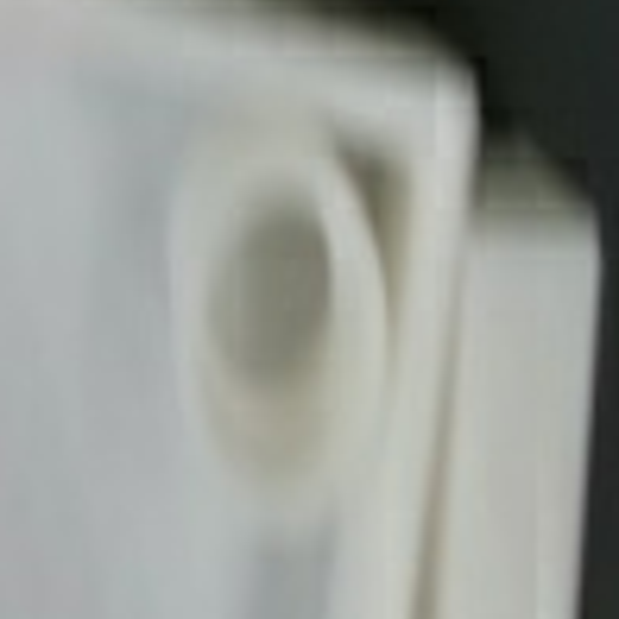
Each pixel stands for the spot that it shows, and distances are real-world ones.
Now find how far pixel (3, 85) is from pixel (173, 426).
1.8 in
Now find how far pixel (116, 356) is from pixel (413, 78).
2.4 in
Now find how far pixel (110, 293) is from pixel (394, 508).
2.2 in
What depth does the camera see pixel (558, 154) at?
7.4 in
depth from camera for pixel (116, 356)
7.1 in
